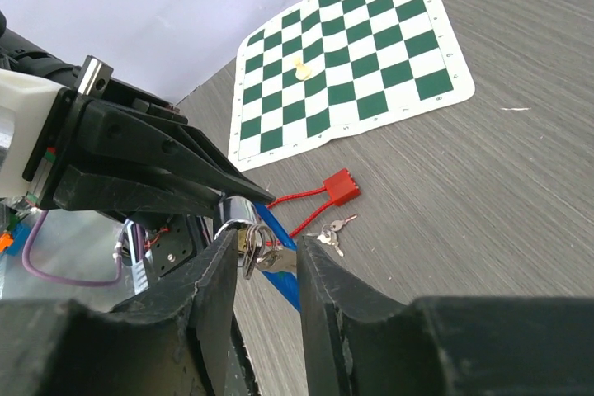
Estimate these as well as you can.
- Work out how far left or right the key at (335, 226) is from the claw. [meters]
= right by 0.075
- Which way must you shift to be aligned with the small cream pawn: left or right?
= right
- How much does the wrist need to advance for the fingertips to be even with the key at (335, 226) in meters? Digits only.
= 0.149
